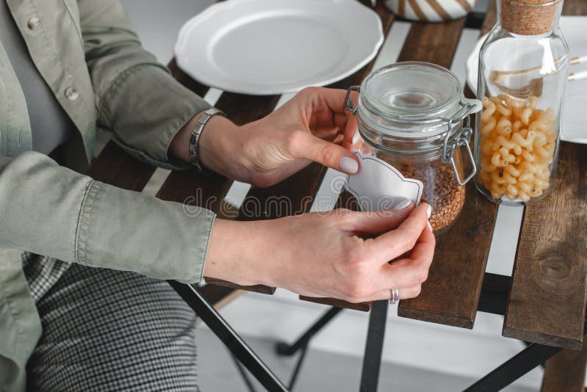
How far is the glass jar at (420,131) from where the picture was taken?
=> Approximately 76.0 centimetres
Can the hand, opened 6 centimetres, get around the glass lid at (410,100)? True or false?
=> False
In this picture, how far from the camera is the glass lid at (410,100)?
=> Approximately 78.5 centimetres
Could you tell me whether the glass jar at (420,131) would fit into a gap 5 centimetres wide? True or false?
=> False
